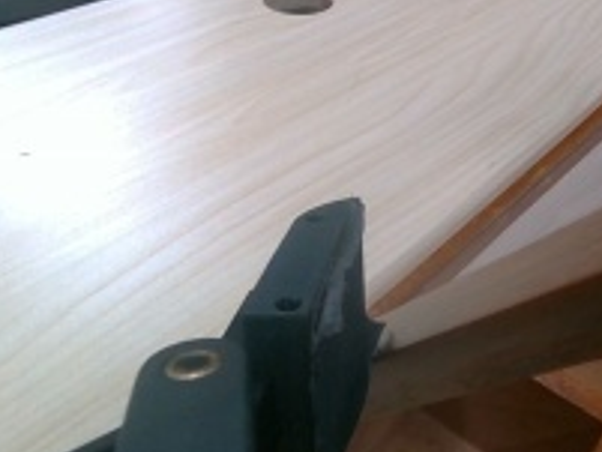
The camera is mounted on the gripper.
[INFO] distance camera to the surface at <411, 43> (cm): 42.1
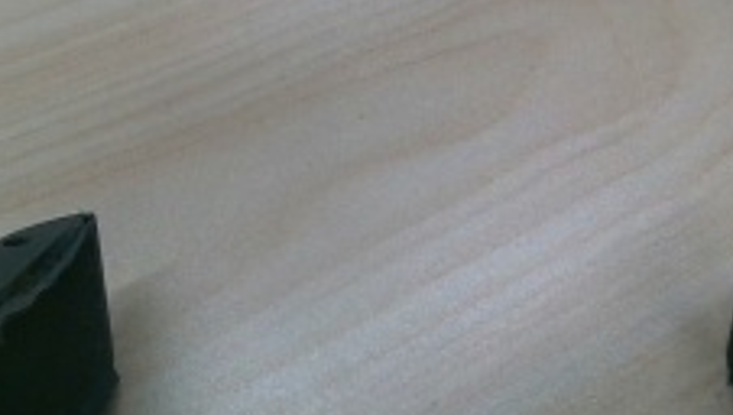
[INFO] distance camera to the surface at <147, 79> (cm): 12.1
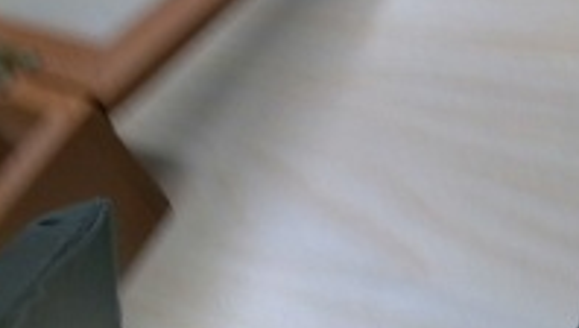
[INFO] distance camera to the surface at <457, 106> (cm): 19.2
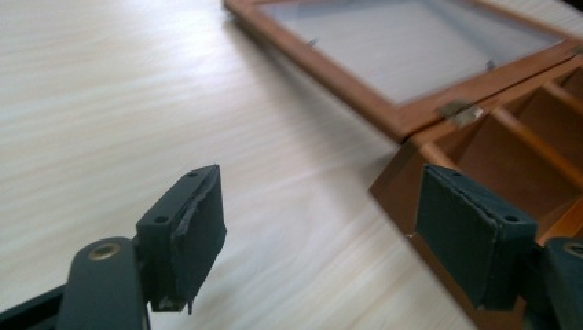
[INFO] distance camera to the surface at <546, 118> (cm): 18.7
